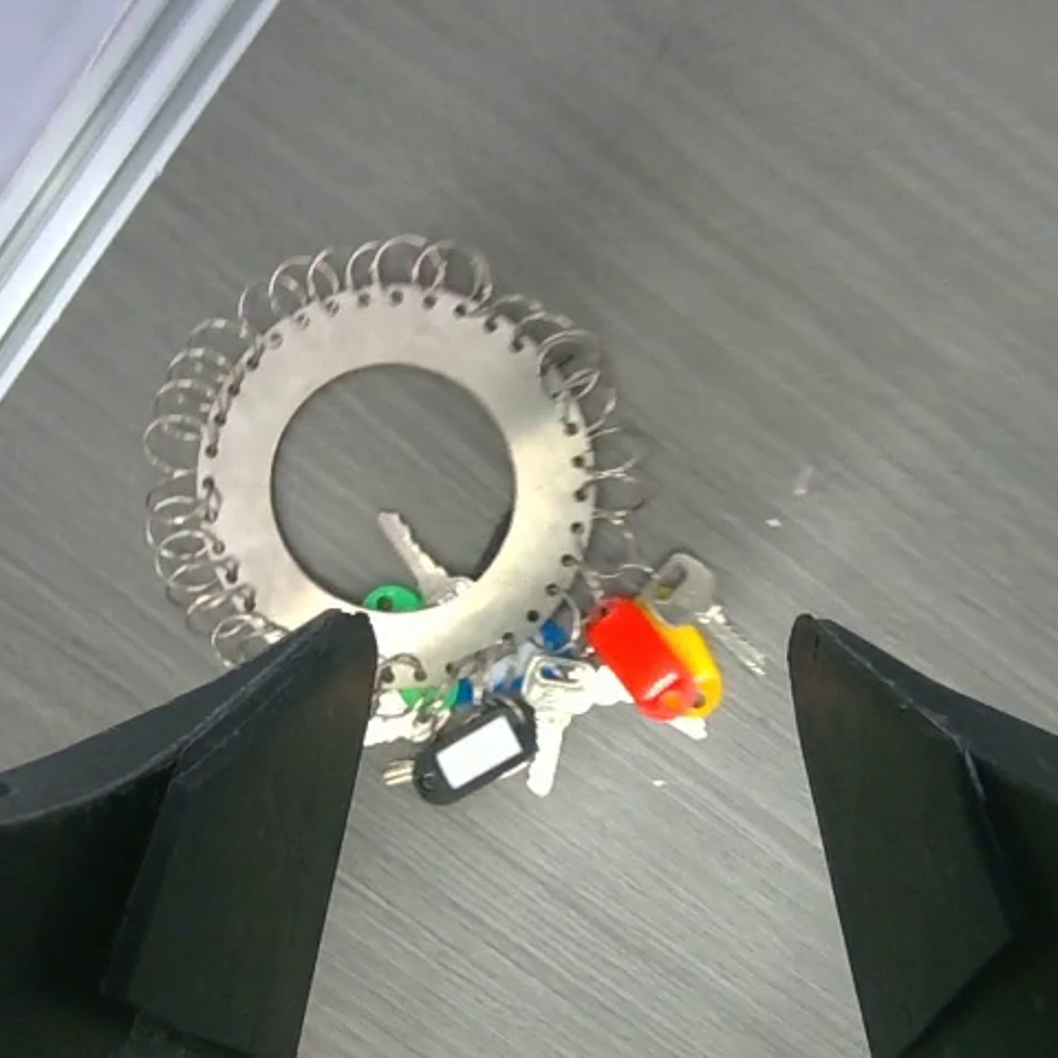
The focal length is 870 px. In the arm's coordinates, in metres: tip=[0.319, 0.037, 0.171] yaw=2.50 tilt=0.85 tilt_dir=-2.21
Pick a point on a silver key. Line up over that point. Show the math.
Silver key: at (437, 585)
Going straight down, the gripper lands at: (583, 571)
Error right in the image ≈ -0.051 m
Error up in the image ≈ -0.005 m
Image right, in the arm's axes = (cos(yaw), sin(yaw)) = (cos(2.50), sin(2.50)) = (-0.801, 0.598)
Image up, in the arm's axes = (-sin(yaw), cos(yaw)) = (-0.598, -0.801)
Move = error right × image right + error up × image up = -0.051 × (-0.801, 0.598) + (-0.005) × (-0.598, -0.801) = (0.044, -0.026) m
Goal = tip + move = (0.319, 0.037) + (0.044, -0.026) = (0.363, 0.011) m
Distance to move = √(0.044² + (-0.026)²) = 0.051 m
Lined up to begin with (within 0.02 m)? 0.051 ≥ 0.02, so no
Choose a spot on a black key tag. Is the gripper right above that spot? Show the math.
Black key tag: at (472, 750)
Going straight down, the gripper lands at: (583, 571)
Error right in the image ≈ -0.039 m
Error up in the image ≈ -0.064 m
Image right, in the arm's axes = (cos(yaw), sin(yaw)) = (cos(2.50), sin(2.50)) = (-0.801, 0.598)
Image up, in the arm's axes = (-sin(yaw), cos(yaw)) = (-0.598, -0.801)
Move = error right × image right + error up × image up = -0.039 × (-0.801, 0.598) + (-0.064) × (-0.598, -0.801) = (0.070, 0.028) m
Goal = tip + move = (0.319, 0.037) + (0.070, 0.028) = (0.389, 0.065) m
Distance to move = √(0.070² + 0.028²) = 0.075 m
Lined up (within 0.02 m)? 0.075 ≥ 0.02, so no
